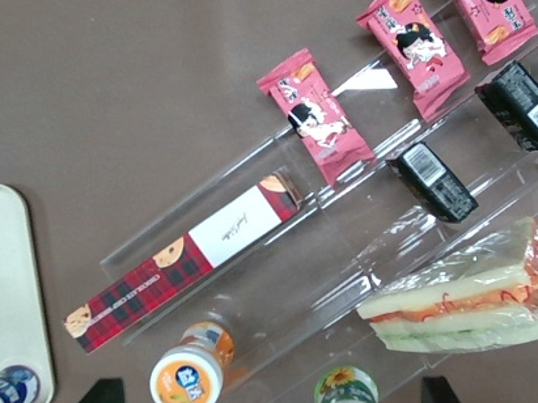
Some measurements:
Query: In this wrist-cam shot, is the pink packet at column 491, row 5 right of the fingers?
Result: yes
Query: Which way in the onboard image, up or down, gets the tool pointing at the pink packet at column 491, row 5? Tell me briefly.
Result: Shift up, then it points at the pink packet at column 491, row 5.
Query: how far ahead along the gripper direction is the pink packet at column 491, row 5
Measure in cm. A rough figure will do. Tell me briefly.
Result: Approximately 34 centimetres.
